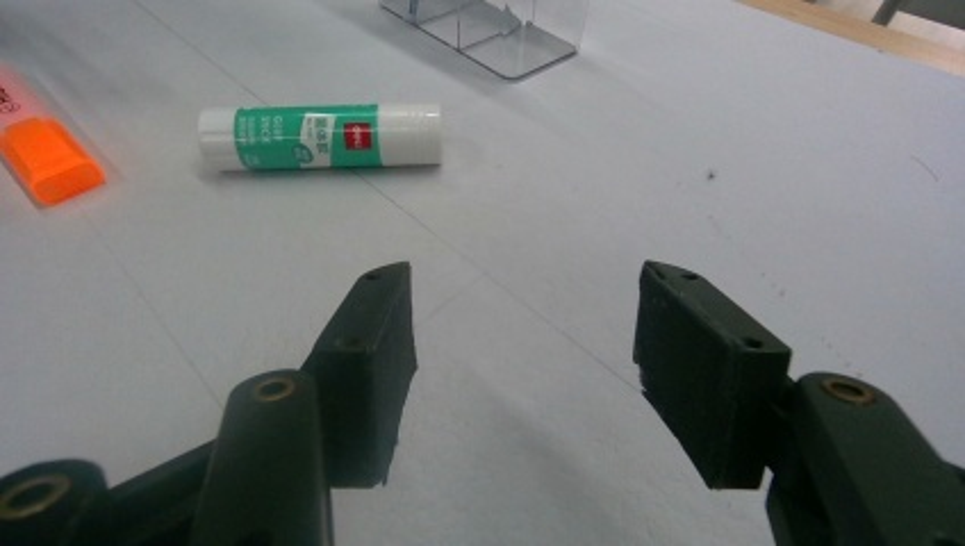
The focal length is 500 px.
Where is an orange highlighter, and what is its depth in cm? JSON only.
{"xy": [55, 169], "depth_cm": 19.1}
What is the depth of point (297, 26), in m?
0.299
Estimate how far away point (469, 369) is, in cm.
15.7
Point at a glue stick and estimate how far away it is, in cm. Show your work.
Position in the image: (363, 135)
Endpoints: (201, 140), (438, 133)
Apparent size = sqrt((438 - 201)^2 + (140 - 133)^2) = 237 px
Actual size ≈ 9.4 cm
Distance = focal length * actual size / apparent size = 500 * 9.4 / 237 = 19.8 cm
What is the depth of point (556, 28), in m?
0.263
